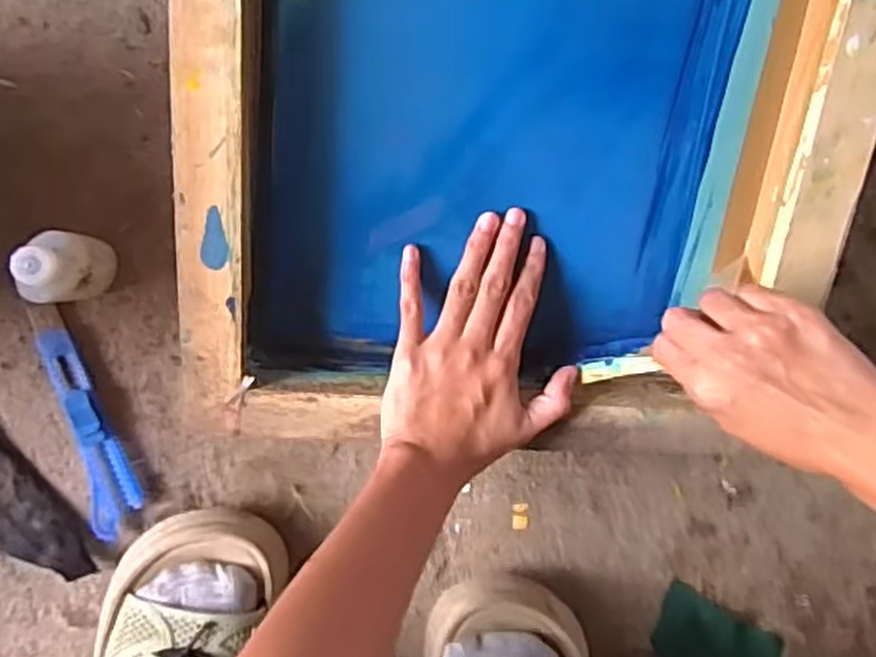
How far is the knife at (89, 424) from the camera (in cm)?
49.5
